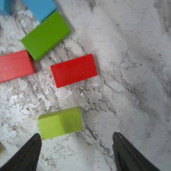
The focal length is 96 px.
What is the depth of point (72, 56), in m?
0.14
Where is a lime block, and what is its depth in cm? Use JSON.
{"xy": [60, 123], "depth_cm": 13.5}
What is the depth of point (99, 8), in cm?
14.2
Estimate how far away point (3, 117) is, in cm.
14.1
